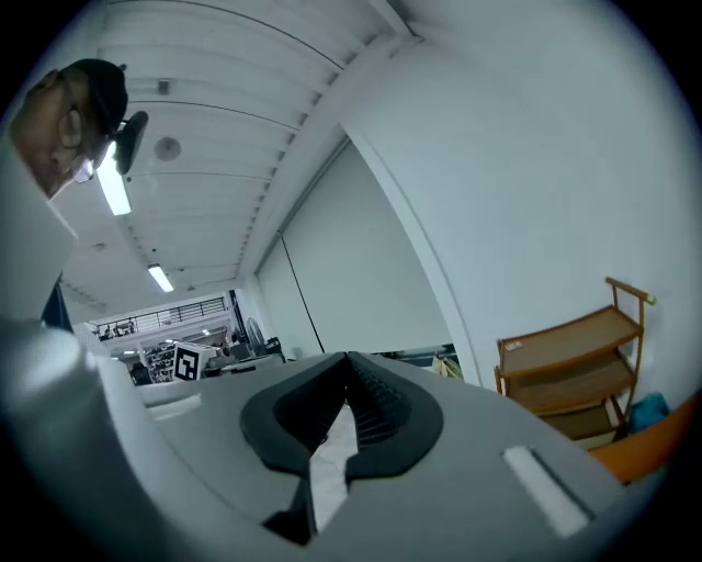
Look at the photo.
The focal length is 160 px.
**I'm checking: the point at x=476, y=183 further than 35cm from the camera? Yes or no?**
Yes

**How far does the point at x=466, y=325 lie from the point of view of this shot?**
80.9cm

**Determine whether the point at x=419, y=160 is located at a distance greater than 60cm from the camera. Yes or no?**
Yes

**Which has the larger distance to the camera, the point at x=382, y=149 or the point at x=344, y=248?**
The point at x=344, y=248

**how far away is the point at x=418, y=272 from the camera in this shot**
111.7cm

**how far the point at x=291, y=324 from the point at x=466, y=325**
251.1cm

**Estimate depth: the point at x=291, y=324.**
263.6cm

